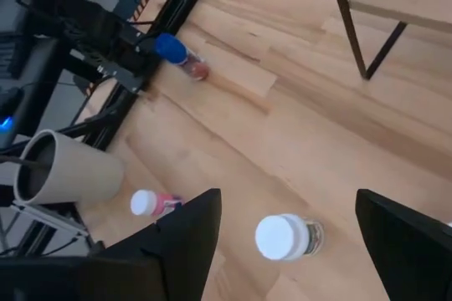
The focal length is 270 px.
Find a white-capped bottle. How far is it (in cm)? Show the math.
Position in the image: (284, 237)
Opposite edges: (288, 213), (288, 261)
Span in pixels = 261 − 213 = 48 px
True span ≈ 4.7 cm
Distance = focal length × true span ÷ span in pixels = 270 × 4.7 ÷ 48 = 26.4 cm
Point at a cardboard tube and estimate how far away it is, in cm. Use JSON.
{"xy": [63, 170], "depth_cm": 44.9}
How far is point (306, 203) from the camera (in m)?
0.36
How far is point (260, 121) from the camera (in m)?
0.43
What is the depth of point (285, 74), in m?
0.43
